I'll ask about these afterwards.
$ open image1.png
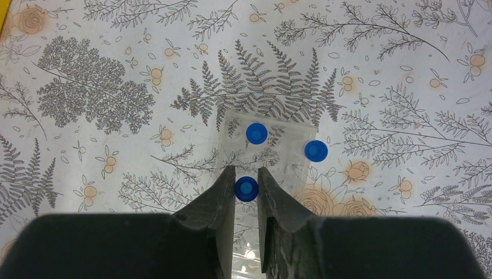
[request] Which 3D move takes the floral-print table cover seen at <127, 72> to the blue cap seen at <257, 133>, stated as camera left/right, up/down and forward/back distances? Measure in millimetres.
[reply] 124 right, then 63 down, then 88 back
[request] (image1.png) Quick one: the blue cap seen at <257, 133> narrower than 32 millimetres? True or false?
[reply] True
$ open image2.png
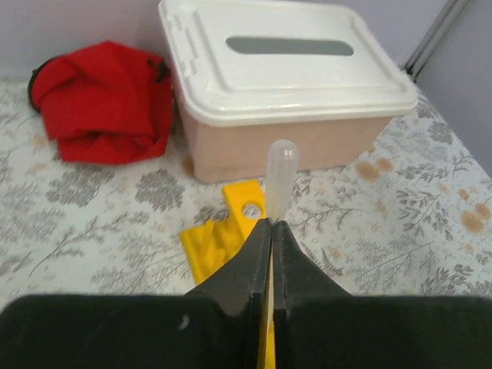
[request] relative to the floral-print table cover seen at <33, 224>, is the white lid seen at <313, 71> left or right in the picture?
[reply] right
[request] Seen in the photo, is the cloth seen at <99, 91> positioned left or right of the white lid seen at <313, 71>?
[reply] left
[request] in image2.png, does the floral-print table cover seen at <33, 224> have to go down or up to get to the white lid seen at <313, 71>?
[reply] up
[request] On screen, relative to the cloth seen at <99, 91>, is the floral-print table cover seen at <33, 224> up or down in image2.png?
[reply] down
